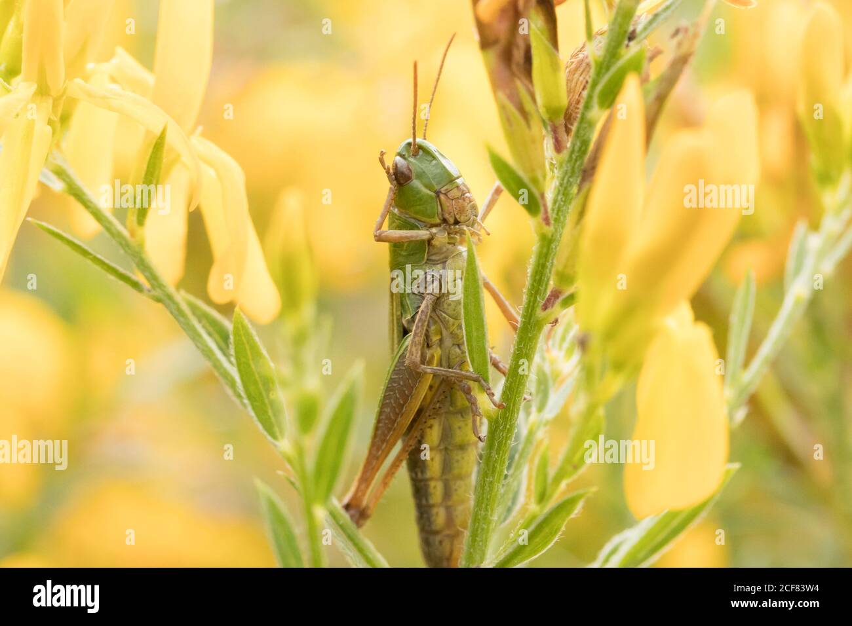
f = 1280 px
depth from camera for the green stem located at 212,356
The green stem located at 212,356 lies at roughly 5.5 cm from the camera.

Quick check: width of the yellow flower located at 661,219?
The width of the yellow flower located at 661,219 is 0.5 cm.

